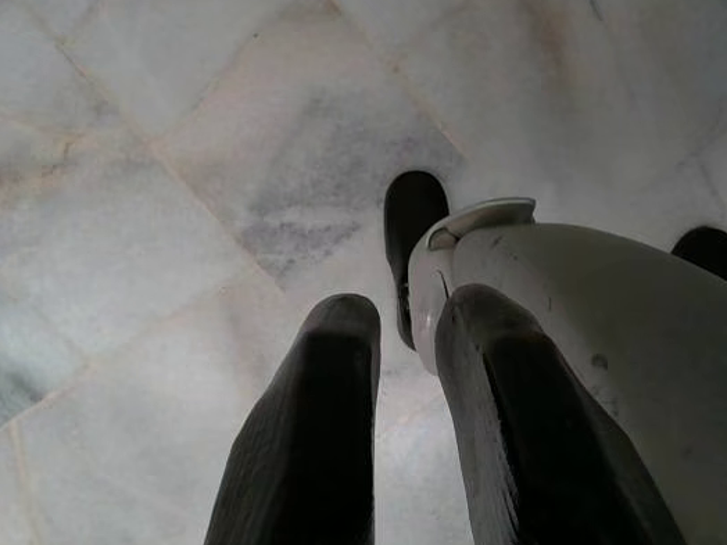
true distance the floor tiles at (128, 151) to point (347, 7) - 287mm
the floor tiles at (128, 151) depth (from camera) - 628mm
point (24, 407) camera range - 682mm
